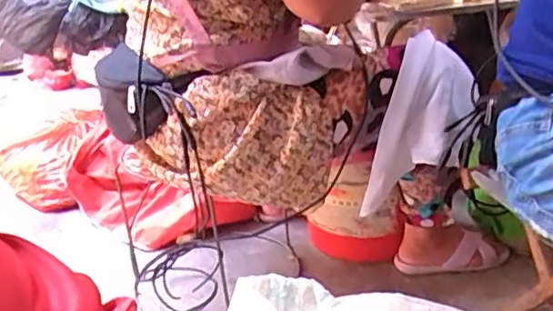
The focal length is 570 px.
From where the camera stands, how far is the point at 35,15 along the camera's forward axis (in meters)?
2.551

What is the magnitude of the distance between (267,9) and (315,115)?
0.172m

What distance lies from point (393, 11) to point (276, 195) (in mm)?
449

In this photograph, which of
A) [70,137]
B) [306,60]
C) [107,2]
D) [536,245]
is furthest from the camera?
[107,2]

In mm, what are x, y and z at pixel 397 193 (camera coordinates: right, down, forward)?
(228, 71, 1084)

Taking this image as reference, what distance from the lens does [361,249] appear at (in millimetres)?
1195

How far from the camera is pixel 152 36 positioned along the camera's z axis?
34.21 inches

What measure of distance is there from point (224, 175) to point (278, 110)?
12.8 centimetres

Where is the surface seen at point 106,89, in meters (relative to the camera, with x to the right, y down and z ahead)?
(-0.272, -0.106, 0.921)

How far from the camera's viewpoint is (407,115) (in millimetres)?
976

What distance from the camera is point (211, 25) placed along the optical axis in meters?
0.828

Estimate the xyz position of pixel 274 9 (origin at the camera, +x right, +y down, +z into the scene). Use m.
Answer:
(-0.003, -0.219, 0.861)

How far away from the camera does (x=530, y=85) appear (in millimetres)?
668

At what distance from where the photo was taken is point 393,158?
0.971 m

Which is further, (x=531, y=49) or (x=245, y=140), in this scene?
(x=245, y=140)

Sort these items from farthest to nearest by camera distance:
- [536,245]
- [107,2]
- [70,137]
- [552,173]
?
[107,2]
[70,137]
[536,245]
[552,173]

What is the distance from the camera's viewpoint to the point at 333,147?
36.21 inches

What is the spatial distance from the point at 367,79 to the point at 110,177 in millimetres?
847

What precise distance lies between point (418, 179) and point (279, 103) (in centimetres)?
31.3

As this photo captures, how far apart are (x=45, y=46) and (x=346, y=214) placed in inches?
75.79

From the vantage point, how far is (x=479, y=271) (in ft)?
3.693

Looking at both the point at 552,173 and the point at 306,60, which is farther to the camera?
the point at 306,60

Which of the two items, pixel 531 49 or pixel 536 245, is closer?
pixel 531 49
